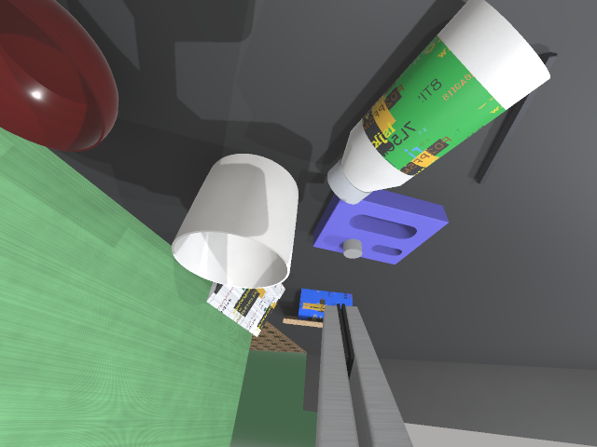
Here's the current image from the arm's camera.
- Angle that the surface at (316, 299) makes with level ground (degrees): 90
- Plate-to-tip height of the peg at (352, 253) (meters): 0.01
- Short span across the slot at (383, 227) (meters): 0.02
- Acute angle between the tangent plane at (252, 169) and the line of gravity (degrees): 1
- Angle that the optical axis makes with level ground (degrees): 38
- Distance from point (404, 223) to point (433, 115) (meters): 0.11
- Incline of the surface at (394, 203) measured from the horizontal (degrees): 89
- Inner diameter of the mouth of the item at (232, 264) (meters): 0.08
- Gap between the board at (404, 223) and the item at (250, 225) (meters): 0.03
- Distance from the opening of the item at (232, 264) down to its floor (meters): 0.07
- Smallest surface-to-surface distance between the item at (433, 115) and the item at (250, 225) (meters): 0.03
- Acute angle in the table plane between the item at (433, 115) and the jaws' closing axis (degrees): 59
